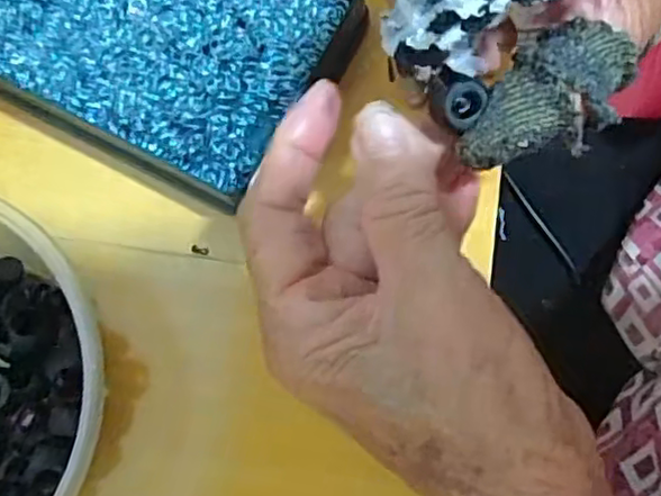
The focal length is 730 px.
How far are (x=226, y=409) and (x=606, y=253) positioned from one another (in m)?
0.215

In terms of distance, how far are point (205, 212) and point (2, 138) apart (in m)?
0.092

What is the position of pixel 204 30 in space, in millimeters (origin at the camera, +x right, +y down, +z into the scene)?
(-52, -90, 305)

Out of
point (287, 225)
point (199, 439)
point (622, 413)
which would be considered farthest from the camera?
point (622, 413)

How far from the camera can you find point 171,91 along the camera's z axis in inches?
11.93

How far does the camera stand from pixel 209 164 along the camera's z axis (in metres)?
0.302

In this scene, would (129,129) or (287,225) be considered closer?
(287,225)

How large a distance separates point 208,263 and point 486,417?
15.7 centimetres

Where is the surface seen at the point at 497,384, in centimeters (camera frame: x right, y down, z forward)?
(4.1, 3.3, 17.6)

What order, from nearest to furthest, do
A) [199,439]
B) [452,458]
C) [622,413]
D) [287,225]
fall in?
1. [452,458]
2. [287,225]
3. [199,439]
4. [622,413]

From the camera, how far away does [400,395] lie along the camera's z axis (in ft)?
0.602

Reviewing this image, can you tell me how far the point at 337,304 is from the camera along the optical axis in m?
0.202

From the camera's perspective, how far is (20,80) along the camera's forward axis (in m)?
0.301

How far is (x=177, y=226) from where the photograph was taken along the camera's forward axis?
30.6 cm

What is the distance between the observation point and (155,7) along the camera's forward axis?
1.003 ft

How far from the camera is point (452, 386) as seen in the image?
6.96 inches

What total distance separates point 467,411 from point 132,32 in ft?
0.702

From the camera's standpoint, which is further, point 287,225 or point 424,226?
point 287,225

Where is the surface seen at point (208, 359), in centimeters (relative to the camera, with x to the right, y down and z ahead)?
(-4.8, 4.4, 29.9)

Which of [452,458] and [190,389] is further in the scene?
[190,389]

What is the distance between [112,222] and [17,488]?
10.4 centimetres

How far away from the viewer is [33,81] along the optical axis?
0.988ft
